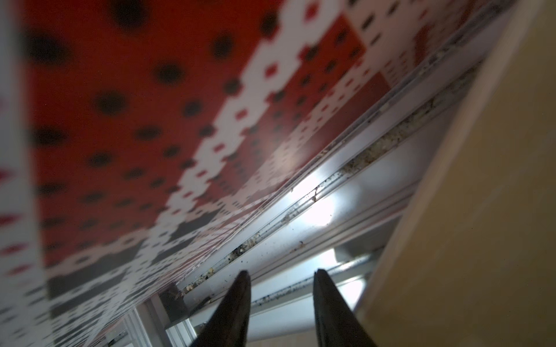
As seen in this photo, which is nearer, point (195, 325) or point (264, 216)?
point (264, 216)

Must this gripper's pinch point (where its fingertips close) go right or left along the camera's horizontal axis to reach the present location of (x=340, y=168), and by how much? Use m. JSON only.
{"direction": "right", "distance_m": 0.039}

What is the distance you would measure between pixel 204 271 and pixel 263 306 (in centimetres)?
11.9

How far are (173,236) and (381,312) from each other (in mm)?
86

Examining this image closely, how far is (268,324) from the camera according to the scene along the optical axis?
140mm

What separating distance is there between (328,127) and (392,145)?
0.045 m

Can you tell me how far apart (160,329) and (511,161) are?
375 millimetres

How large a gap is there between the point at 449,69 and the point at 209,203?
0.387ft

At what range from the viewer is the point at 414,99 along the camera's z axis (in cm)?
9.6

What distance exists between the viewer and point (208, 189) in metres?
0.064

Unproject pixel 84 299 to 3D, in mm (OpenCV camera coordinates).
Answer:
(-82, 50, 81)

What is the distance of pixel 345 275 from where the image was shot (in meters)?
0.104

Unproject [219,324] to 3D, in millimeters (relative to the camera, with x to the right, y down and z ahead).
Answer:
(-20, 46, 62)

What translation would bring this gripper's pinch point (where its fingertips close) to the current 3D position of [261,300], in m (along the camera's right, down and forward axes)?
(-0.016, 0.044, 0.058)

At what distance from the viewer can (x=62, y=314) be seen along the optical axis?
0.078 m

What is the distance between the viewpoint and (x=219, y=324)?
0.206 feet

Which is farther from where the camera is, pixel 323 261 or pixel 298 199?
pixel 298 199

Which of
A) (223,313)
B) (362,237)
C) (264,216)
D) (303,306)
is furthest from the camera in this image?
(264,216)

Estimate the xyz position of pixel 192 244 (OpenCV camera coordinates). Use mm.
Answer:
(-56, 43, 123)

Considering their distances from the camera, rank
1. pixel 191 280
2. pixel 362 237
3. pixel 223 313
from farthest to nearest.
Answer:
1. pixel 191 280
2. pixel 362 237
3. pixel 223 313

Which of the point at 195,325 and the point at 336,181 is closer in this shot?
the point at 336,181

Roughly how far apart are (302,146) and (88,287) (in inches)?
3.80

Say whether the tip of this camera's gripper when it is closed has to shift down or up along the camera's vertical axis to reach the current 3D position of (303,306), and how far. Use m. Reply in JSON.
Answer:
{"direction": "down", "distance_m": 0.027}

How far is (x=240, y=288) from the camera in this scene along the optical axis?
80 mm

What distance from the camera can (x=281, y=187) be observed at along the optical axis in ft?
0.490

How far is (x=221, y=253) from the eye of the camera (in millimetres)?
211

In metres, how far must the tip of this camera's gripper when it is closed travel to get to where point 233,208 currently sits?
0.043
